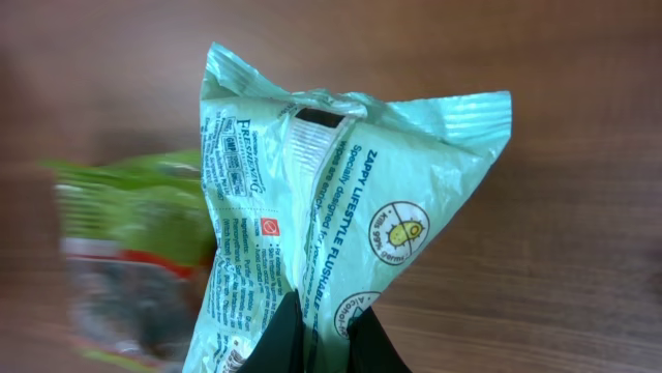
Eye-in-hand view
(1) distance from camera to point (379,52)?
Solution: 18.3 centimeters
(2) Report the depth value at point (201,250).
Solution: 21.7 centimeters
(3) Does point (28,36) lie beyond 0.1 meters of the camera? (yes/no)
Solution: yes
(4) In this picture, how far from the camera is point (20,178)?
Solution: 29.6 centimeters
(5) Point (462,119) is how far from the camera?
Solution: 7.8 centimeters
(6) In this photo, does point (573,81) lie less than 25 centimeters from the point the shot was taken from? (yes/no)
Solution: yes
